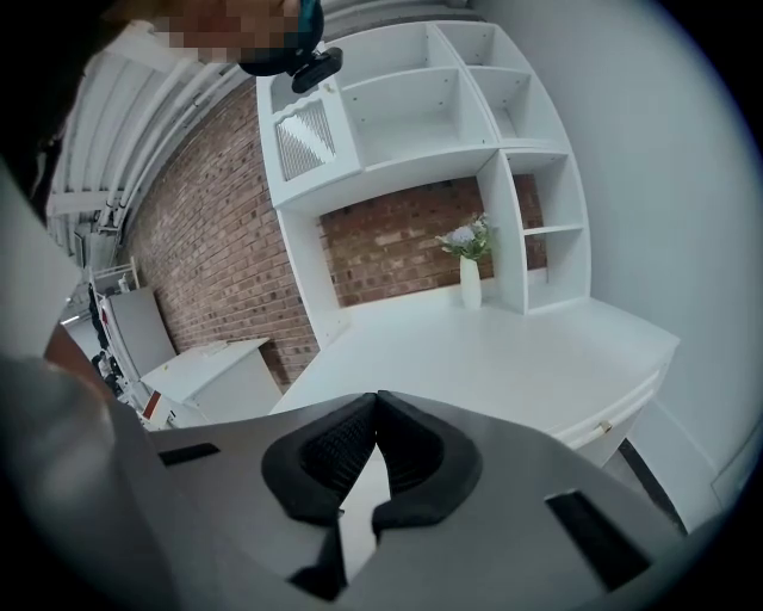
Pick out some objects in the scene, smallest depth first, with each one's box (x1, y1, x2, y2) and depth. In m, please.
1. flower bouquet: [438, 214, 490, 309]; 0.528 m
2. white vase: [460, 257, 482, 310]; 0.605 m

